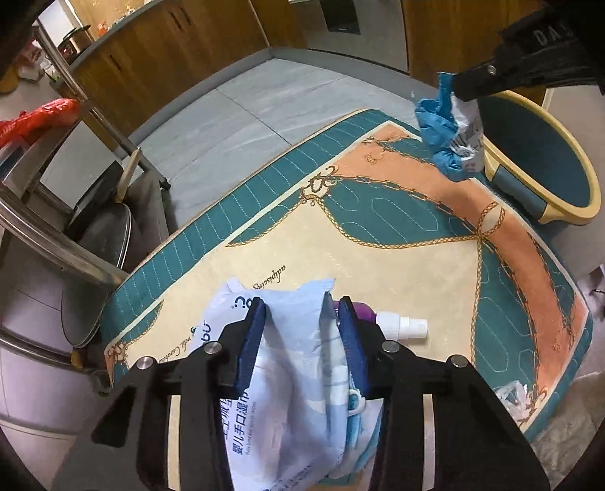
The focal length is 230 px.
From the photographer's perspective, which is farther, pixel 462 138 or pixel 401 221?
pixel 401 221

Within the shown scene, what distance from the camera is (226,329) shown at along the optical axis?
0.090m

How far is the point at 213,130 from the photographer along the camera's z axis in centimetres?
83.1

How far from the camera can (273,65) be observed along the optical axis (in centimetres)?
106.5

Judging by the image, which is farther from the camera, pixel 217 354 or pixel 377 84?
pixel 377 84

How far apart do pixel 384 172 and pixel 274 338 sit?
0.187m

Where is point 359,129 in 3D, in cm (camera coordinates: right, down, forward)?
(7.2, -14.3, 24.9)

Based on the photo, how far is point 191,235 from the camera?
0.249 m

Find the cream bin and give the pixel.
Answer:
[582,178]

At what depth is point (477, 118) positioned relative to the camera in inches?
3.98

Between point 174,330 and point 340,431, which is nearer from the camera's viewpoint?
point 340,431

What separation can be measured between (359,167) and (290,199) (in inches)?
3.15

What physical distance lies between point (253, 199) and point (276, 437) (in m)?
0.219

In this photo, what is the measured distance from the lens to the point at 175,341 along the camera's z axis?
19.7 centimetres

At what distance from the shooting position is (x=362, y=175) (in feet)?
0.729

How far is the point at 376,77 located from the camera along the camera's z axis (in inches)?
25.70

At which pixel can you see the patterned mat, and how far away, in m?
(378, 257), 0.184 m

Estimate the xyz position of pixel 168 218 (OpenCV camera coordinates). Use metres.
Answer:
(-0.417, -0.095, 0.651)

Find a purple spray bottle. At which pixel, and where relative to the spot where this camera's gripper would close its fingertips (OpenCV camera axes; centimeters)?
[401, 325], offset (6.7, 1.6, 0.6)

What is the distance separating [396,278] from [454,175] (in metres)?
0.091
